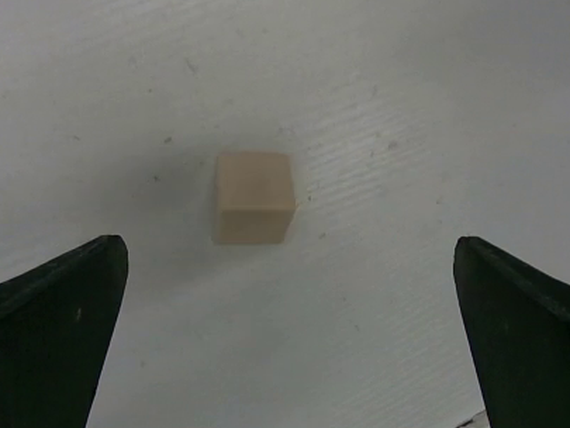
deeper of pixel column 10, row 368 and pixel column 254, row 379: Pixel column 254, row 379
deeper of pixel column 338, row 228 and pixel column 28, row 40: Pixel column 338, row 228
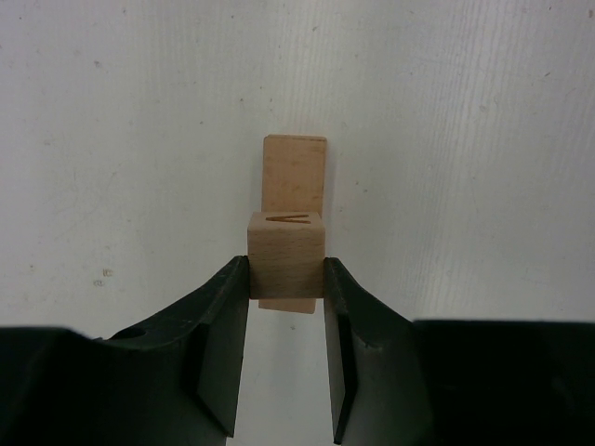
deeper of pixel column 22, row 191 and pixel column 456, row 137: Pixel column 22, row 191
